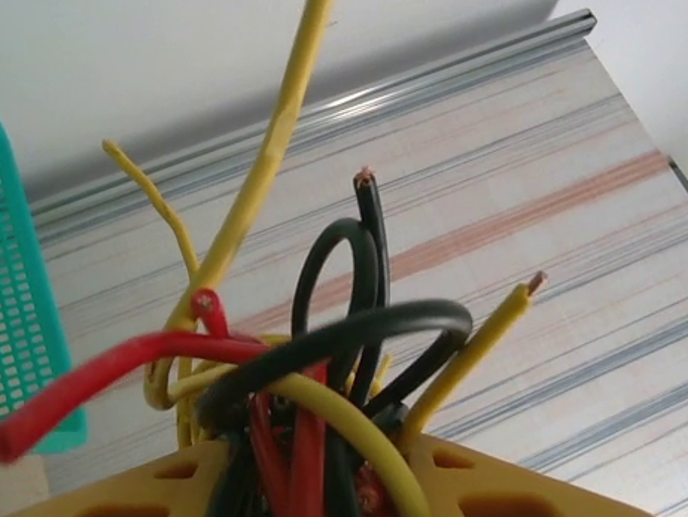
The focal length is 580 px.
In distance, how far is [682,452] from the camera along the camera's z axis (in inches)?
29.84

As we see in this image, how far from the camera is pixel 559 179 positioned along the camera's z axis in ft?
2.859

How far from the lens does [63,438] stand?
0.438m

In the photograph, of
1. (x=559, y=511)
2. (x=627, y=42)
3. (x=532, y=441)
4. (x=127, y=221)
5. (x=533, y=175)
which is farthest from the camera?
(x=627, y=42)

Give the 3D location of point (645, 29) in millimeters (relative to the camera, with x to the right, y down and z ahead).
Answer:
(624, -476, 1231)

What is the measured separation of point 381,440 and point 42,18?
2.138 feet

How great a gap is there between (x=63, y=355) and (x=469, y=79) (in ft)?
2.318

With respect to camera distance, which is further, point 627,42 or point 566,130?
point 627,42

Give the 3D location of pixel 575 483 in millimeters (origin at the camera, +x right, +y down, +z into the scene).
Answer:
(284, 277, 735)

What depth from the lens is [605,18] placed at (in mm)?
1116

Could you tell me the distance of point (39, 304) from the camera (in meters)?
0.522

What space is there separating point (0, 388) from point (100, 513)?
50.3cm

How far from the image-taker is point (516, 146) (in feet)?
2.899

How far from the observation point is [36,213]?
781 millimetres

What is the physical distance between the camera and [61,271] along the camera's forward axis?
770 mm

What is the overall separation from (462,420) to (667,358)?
29.2 cm

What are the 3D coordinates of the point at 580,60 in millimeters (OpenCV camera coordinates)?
(374, -315, 940)

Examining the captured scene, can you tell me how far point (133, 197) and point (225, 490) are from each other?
79.1cm

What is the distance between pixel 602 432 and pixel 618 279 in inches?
8.31

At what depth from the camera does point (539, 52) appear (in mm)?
938

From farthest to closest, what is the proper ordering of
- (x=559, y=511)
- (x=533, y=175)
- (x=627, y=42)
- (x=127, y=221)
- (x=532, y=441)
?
(x=627, y=42) → (x=533, y=175) → (x=127, y=221) → (x=532, y=441) → (x=559, y=511)

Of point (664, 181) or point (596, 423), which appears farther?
point (664, 181)
